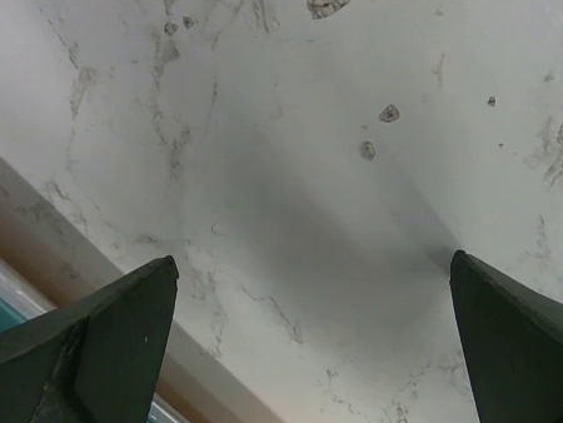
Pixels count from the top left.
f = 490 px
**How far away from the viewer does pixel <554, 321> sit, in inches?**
3.5 inches.

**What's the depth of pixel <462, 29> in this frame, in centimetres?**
12.2 centimetres.

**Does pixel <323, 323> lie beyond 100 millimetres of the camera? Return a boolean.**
True

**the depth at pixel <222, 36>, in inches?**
5.3 inches.

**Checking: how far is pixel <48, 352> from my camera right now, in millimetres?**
83 millimetres.

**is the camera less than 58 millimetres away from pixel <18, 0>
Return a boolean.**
False

